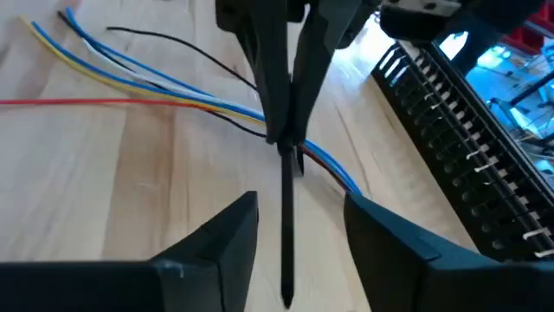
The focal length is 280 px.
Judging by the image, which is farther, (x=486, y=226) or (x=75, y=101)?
(x=486, y=226)

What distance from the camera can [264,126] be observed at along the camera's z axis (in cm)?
21.8

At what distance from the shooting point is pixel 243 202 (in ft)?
0.294

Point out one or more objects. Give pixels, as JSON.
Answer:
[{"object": "thin dark strand", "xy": [286, 226]}, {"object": "cables", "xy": [165, 94]}]

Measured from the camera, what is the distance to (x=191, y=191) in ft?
0.539

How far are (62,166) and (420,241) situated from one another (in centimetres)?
16.5

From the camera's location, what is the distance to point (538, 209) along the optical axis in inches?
9.33

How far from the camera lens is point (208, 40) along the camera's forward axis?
0.253m

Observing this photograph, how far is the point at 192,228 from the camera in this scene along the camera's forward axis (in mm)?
152

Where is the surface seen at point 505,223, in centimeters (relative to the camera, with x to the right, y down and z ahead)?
(17.7, 5.2, 21.6)

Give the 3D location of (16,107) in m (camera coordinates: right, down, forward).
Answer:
(-0.142, -0.026, 0.152)

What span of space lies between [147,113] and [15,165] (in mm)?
72

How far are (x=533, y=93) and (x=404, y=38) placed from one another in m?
3.963

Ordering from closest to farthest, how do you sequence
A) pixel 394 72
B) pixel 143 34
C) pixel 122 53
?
1. pixel 122 53
2. pixel 143 34
3. pixel 394 72

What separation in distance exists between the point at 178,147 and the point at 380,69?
0.830 ft

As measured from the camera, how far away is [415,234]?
0.233 ft

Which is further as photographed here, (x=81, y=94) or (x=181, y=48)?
(x=181, y=48)

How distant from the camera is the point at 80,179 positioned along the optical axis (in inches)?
5.66
